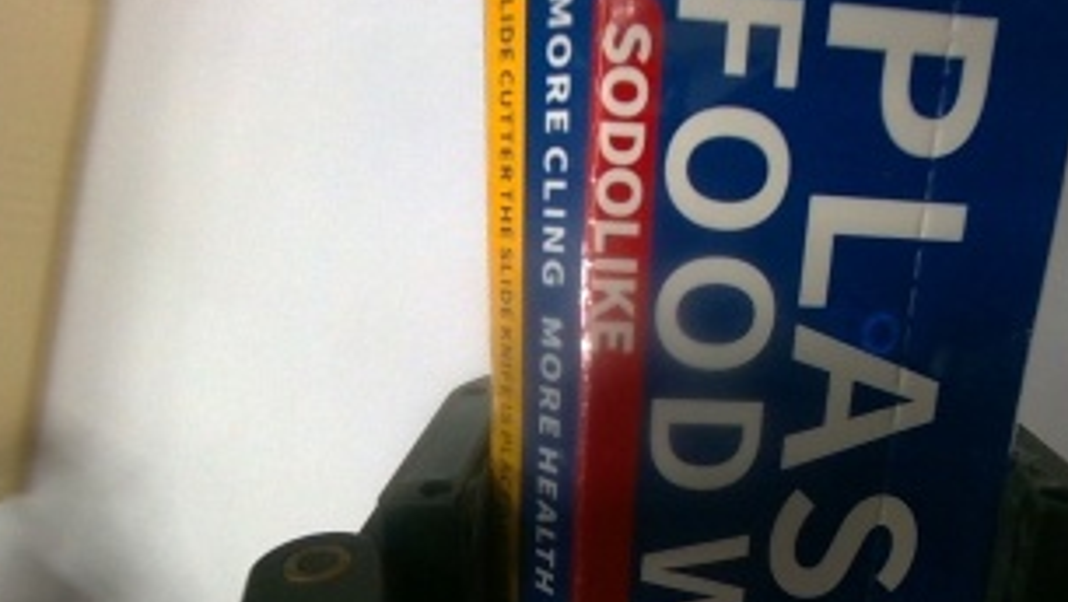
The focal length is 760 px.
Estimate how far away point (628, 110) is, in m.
0.065
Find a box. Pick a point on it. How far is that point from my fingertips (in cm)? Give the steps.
Where the fingertips would meet: at (692, 439), depth ~ 11.2 cm
Box: at (779, 141), depth ~ 6.6 cm
Forward = object depth - fingertip depth = 6.6 - 11.2 = -4.6 cm
Right of the fingertips ~ 0.4 cm
Down from the fingertips ~ -2.9 cm
Straight-line distance = sqrt(forward**2 + right**2 + down**2) = sqrt((-4.6)**2 + 0.4**2 + (-2.9)**2) = 5.5 cm
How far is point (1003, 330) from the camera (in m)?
0.072
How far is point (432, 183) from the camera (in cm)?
26.4
